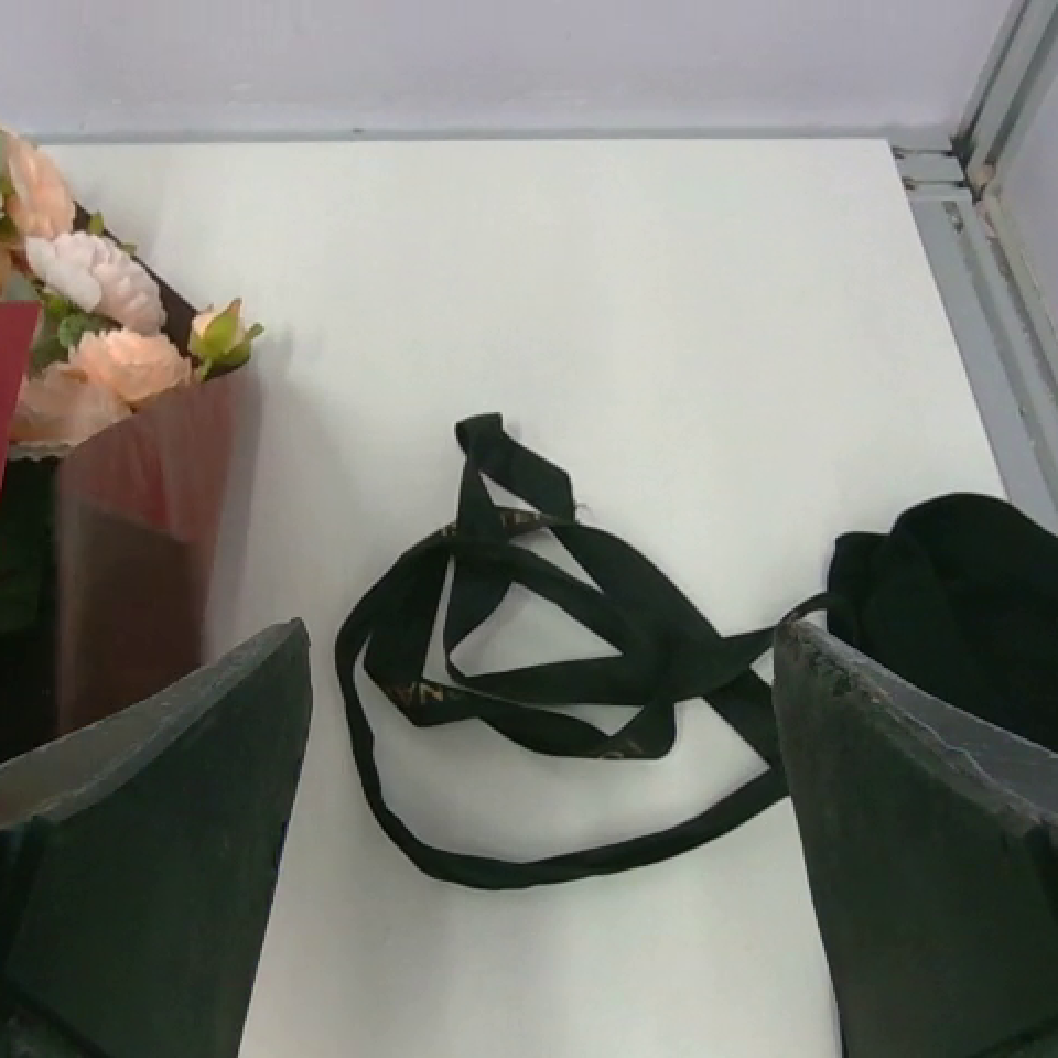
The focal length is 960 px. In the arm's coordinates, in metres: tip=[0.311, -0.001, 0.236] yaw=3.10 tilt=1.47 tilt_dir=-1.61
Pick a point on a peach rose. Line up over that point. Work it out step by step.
Peach rose: at (128, 362)
Spot straight below the gripper: (543, 926)
Gap right in the picture ≈ -0.181 m
Gap up in the picture ≈ 0.221 m
Picture right, in the arm's axes = (cos(yaw), sin(yaw)) = (cos(3.10), sin(3.10)) = (-0.999, 0.042)
Picture up, in the arm's axes = (-sin(yaw), cos(yaw)) = (-0.042, -0.999)
Move = gap right × picture right + gap up × picture up = -0.181 × (-0.999, 0.042) + 0.221 × (-0.042, -0.999) = (0.172, -0.228) m
New position = tip + move = (0.311, -0.001) + (0.172, -0.228) = (0.483, -0.229) m
Length of the move = √(0.172² + (-0.228)²) = 0.286 m
Lined up already (within 0.02 m)? 0.286 ≥ 0.02, so no
